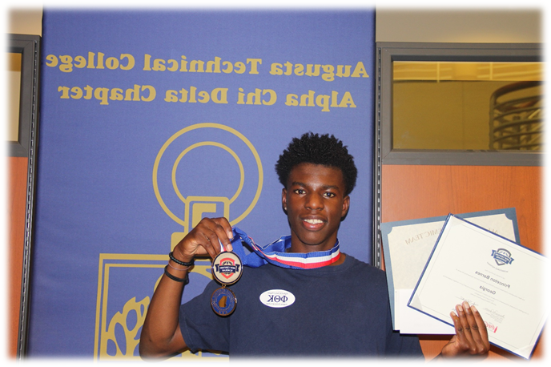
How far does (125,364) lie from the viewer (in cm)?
206

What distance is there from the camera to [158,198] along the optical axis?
2.12 m

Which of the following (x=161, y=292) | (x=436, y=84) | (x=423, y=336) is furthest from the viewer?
(x=436, y=84)

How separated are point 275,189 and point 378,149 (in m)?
0.55

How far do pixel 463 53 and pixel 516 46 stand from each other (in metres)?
0.26

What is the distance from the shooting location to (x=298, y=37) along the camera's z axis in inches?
86.1

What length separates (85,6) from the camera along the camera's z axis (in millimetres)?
2203

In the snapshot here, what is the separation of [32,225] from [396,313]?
69.5 inches

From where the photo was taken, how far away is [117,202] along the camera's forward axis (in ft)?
6.97

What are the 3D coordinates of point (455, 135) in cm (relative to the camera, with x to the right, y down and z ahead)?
(136, -36, 321)

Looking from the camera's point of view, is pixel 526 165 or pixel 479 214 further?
pixel 526 165

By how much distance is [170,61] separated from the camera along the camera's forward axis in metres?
2.17

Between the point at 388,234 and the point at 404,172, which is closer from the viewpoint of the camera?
the point at 388,234

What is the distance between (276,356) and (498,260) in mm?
938

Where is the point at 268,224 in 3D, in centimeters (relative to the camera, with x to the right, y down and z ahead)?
(-3, 21, 213)

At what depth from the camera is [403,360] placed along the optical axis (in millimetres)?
1748

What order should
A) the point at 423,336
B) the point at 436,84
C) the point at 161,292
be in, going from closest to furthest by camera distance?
1. the point at 161,292
2. the point at 423,336
3. the point at 436,84

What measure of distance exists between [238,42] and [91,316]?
5.08ft

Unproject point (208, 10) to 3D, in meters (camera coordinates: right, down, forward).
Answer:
(-0.35, -0.90, 2.20)

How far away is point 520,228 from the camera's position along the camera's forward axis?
2094 millimetres

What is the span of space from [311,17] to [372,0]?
331 millimetres

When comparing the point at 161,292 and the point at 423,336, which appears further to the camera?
the point at 423,336

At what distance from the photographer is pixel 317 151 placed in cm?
191
